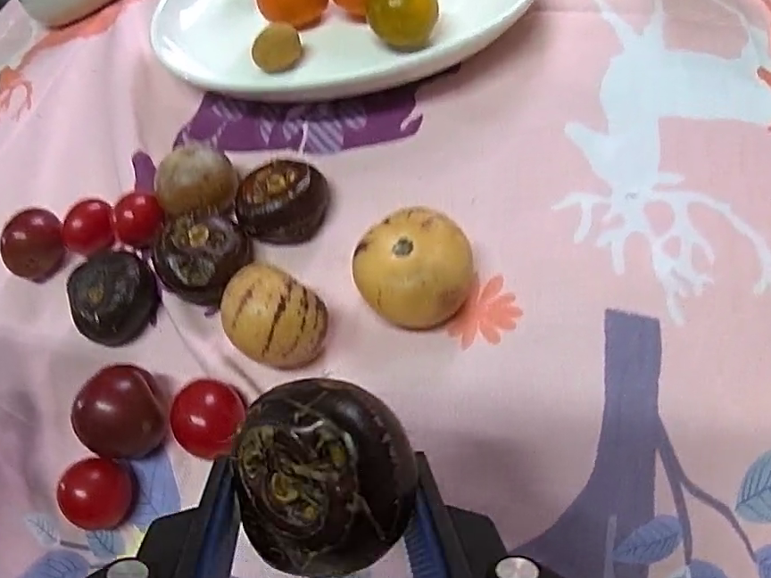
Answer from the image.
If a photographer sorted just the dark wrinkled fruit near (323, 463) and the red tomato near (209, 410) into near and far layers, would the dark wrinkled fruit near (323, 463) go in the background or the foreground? The foreground.
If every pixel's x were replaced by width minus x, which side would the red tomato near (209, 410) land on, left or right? Right.
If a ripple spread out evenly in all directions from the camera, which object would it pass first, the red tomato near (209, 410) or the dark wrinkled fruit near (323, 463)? The dark wrinkled fruit.
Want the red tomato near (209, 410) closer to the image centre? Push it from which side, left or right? Left.
